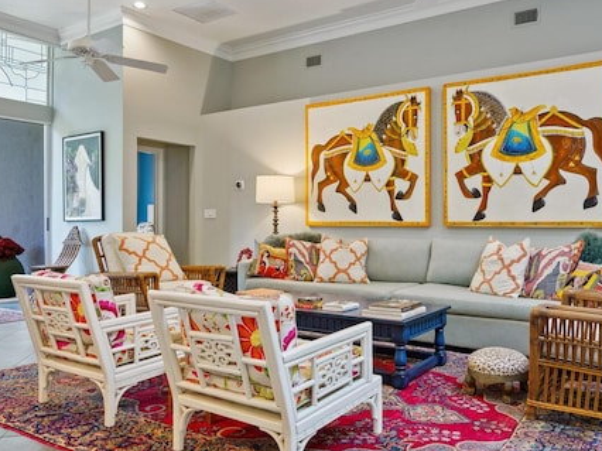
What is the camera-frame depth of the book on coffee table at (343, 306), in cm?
347.9
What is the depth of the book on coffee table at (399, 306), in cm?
330.6
